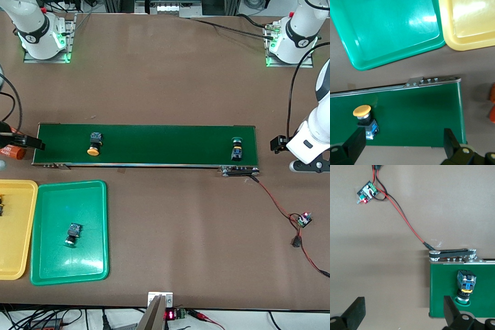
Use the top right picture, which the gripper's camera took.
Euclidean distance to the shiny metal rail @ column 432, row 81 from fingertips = 5.1in.
